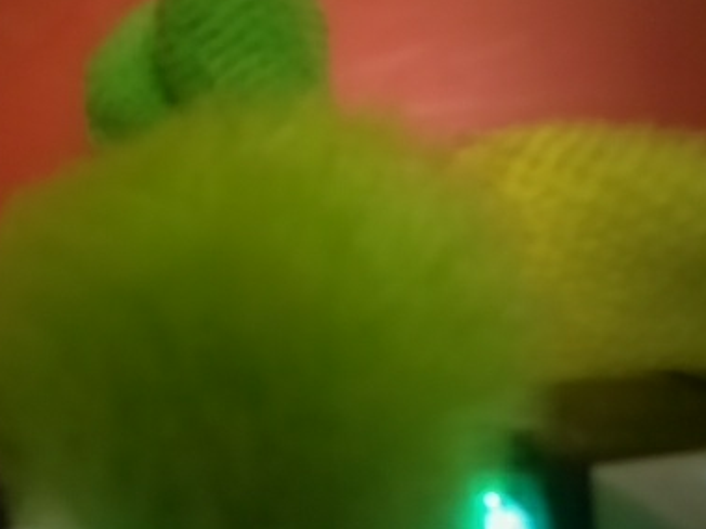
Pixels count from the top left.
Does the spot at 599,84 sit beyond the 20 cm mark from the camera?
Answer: no
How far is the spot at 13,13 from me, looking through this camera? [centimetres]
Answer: 8.4
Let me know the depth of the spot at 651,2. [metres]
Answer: 0.095
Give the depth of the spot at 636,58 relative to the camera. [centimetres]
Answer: 9.5
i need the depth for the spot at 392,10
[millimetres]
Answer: 91
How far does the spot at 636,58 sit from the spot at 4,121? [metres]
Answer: 0.094
